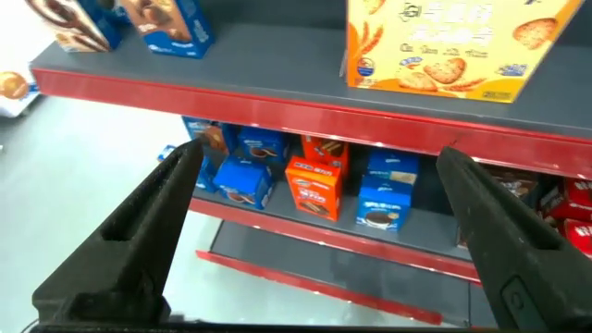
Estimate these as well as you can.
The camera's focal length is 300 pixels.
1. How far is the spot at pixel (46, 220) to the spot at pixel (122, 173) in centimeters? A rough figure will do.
The spot at pixel (46, 220) and the spot at pixel (122, 173) are 41 centimeters apart.
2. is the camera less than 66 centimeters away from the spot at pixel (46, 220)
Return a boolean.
False
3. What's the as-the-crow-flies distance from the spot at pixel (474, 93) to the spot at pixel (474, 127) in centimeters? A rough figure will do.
A string stretched from the spot at pixel (474, 93) to the spot at pixel (474, 127) would measure 4 centimeters.
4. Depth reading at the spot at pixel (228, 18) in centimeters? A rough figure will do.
The depth of the spot at pixel (228, 18) is 46 centimeters.
